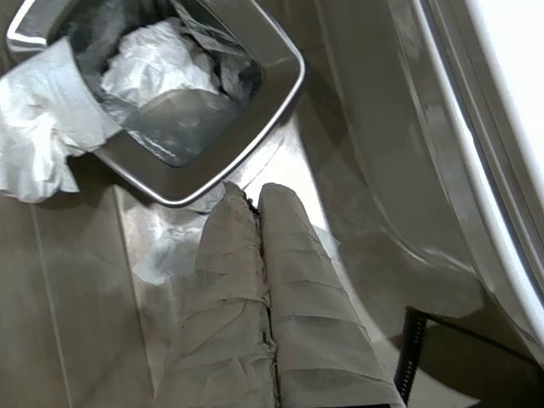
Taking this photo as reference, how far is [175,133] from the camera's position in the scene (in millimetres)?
455

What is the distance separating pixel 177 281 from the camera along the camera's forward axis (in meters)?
0.71

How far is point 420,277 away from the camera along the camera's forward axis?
28.32 inches

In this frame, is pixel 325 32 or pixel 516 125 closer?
pixel 516 125

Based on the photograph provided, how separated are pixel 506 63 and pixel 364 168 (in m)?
0.44

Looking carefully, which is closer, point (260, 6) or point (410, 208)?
point (260, 6)

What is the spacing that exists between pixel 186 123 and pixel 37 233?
6.43 inches

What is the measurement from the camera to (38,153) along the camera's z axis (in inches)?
16.38

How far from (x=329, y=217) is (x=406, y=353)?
0.20 m

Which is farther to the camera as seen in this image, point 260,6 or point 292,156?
point 292,156

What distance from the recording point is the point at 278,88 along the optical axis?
0.43m

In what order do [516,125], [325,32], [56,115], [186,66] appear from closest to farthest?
[516,125] → [56,115] → [186,66] → [325,32]

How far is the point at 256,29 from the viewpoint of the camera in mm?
439

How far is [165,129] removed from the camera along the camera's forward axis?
0.46 metres

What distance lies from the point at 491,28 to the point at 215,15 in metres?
0.24

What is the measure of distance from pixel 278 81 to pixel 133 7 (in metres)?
0.21

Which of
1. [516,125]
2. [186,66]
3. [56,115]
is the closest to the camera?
[516,125]

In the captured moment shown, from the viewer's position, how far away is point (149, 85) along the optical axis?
1.843 feet

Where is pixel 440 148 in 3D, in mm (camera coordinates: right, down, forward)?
(97, -32, 327)

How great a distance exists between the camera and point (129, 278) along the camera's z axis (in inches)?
28.16

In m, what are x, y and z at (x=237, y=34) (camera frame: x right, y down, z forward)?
(-0.030, -0.138, 0.441)

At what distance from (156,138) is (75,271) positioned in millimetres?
174

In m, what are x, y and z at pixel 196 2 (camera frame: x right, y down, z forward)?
(-0.064, -0.168, 0.446)
